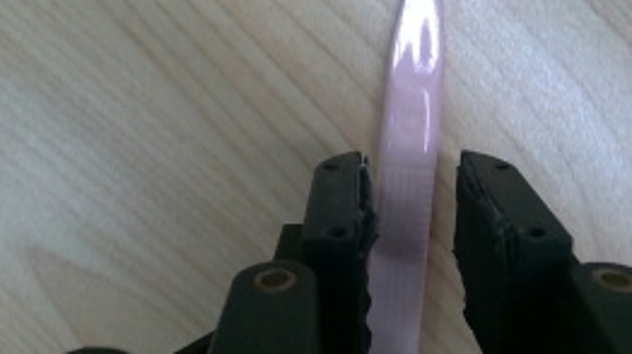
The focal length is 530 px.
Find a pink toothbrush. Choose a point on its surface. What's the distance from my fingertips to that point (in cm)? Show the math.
Where the fingertips would meet: at (406, 206), depth ≈ 11.2 cm
Pink toothbrush: at (408, 119), depth ≈ 11.8 cm
Ahead = object depth − fingertip depth = 11.8 − 11.2 = 0.6 cm
Right of the fingertips ≈ 0.1 cm
Down from the fingertips ≈ -1.9 cm
Total distance = √(ahead² + right² + down²) = √(0.6² + 0.1² + (-1.9)²) = 2.0 cm
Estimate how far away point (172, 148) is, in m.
0.125
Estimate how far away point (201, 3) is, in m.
0.121
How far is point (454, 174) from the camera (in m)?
0.118
